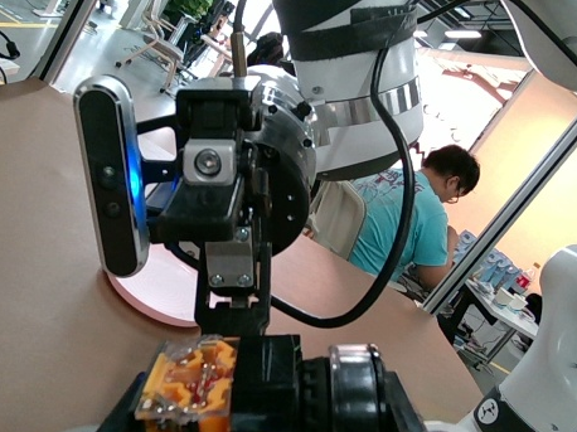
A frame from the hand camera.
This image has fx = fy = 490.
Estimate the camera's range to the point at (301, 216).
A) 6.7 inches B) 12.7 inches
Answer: B
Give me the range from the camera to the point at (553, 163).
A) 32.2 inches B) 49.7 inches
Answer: B
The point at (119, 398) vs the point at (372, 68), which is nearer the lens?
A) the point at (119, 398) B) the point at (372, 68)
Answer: B
